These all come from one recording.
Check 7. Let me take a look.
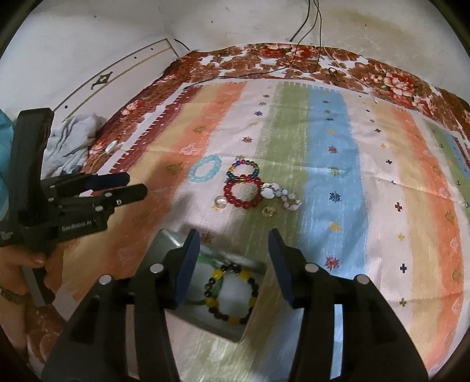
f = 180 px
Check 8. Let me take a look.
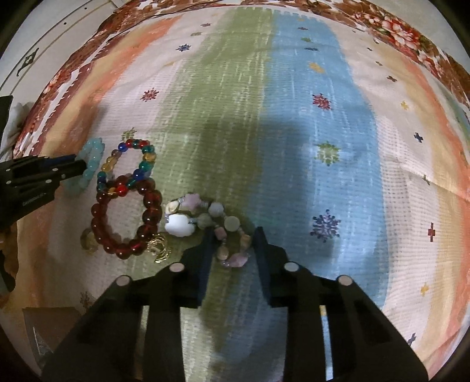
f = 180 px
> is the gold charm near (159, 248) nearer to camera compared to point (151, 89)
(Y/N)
Y
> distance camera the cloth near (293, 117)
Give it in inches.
5.7
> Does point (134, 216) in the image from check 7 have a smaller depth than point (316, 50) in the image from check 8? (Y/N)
N
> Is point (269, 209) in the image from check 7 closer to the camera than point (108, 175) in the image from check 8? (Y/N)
N
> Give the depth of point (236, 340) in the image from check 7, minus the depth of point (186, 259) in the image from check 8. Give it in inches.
1.7
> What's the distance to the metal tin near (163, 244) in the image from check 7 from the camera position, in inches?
8.8
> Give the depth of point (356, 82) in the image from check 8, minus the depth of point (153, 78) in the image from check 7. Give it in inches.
-27.4
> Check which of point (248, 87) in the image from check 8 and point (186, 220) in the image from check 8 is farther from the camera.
point (248, 87) in the image from check 8
